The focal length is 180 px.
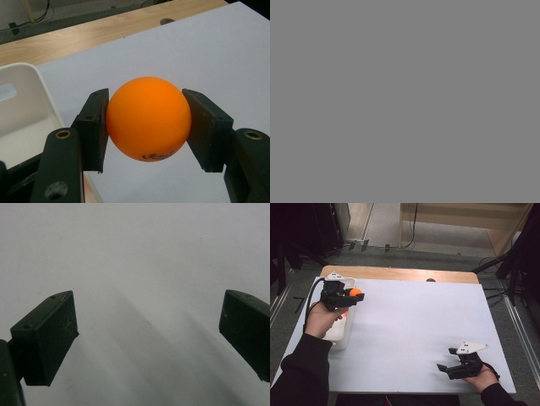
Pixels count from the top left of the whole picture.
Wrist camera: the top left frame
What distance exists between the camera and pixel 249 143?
0.067m

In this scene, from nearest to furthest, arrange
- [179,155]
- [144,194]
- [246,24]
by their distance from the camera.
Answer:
[144,194], [179,155], [246,24]

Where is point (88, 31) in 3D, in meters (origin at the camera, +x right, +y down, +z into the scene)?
(-0.103, -0.155, 0.404)

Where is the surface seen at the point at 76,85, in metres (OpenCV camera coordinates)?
(-0.096, -0.027, 0.296)

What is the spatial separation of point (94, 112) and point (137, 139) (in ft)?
0.072

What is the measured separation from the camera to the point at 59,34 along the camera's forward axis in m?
0.385

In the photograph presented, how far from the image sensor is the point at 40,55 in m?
0.346

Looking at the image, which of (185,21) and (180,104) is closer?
(180,104)

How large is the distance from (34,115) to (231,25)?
1.577ft

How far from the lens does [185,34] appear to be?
16.24 inches

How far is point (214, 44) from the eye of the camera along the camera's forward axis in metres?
0.411

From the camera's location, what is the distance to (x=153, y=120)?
0.078 m

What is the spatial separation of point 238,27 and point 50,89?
0.458m

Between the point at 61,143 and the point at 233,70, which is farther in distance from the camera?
the point at 233,70

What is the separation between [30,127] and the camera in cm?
24.1

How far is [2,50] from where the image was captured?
1.108ft

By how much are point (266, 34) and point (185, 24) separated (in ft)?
0.679

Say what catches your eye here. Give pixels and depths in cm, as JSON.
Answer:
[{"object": "orange ball", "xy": [148, 117], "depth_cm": 7.8}]
